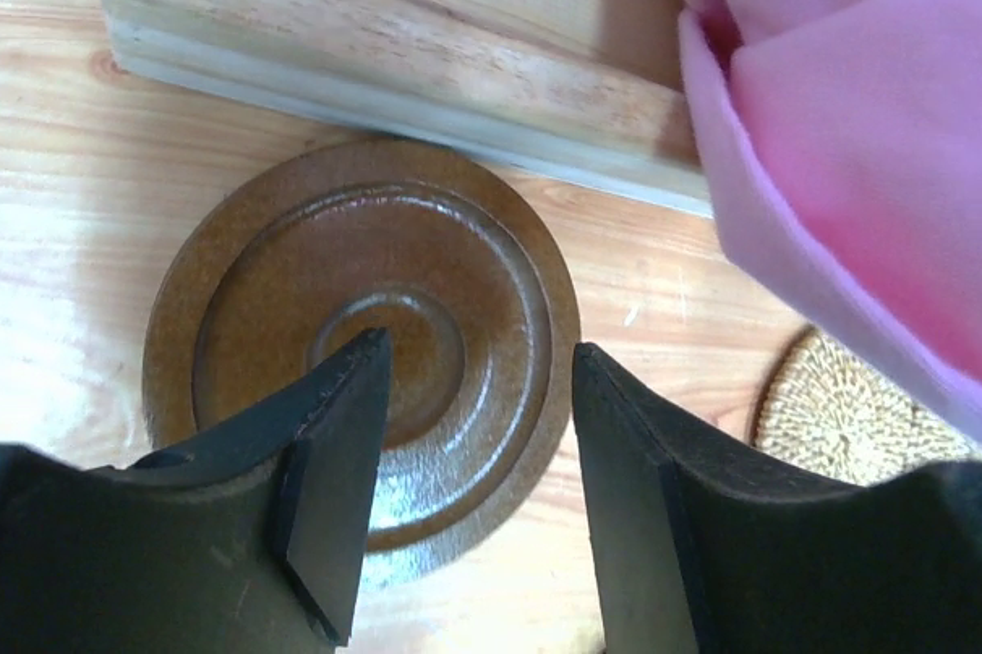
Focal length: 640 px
Give the horizontal offset in the image from the fingertips to the tan woven coaster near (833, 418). Measure in mm. Roughly is fine.
139 millimetres right
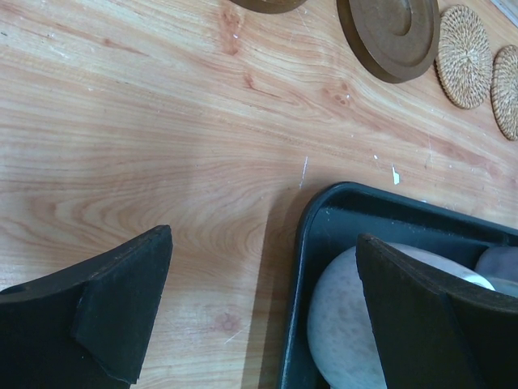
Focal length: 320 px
Give the horizontal offset in the image from the fingertips to the tan woven coaster near (504, 88). Measure in mm. Roughly is fine.
257 millimetres right
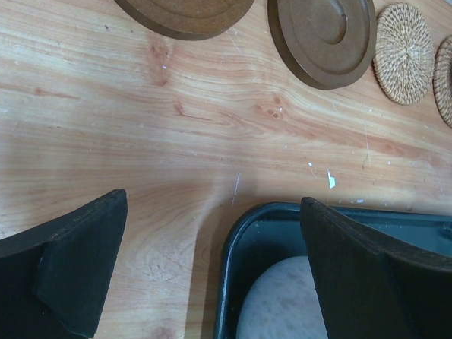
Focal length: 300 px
Give the horizontal offset in the image from the fingertips to the tan woven coaster near (403, 58). Measure in mm. Roughly is fine.
179 millimetres right
